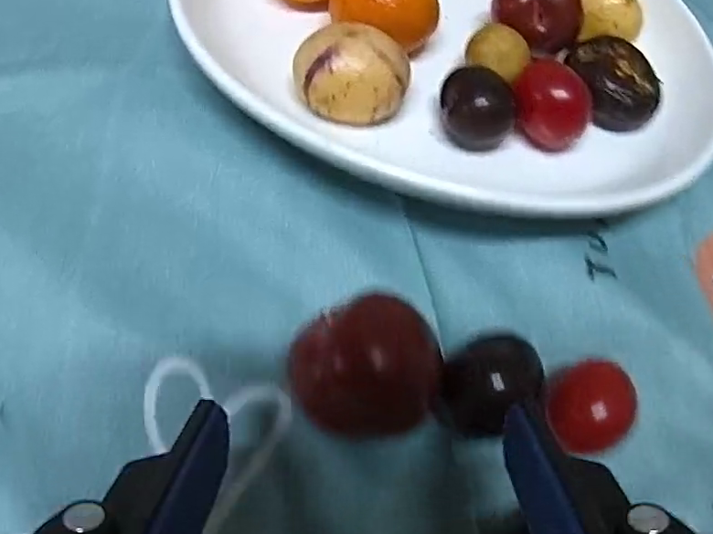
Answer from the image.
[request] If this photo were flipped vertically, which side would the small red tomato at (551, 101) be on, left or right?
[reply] Right
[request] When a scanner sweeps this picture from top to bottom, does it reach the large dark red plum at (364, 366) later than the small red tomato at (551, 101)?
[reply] Yes
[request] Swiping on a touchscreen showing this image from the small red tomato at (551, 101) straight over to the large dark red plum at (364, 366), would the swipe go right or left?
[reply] Left
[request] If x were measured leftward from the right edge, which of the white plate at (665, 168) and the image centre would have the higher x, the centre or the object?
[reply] The centre
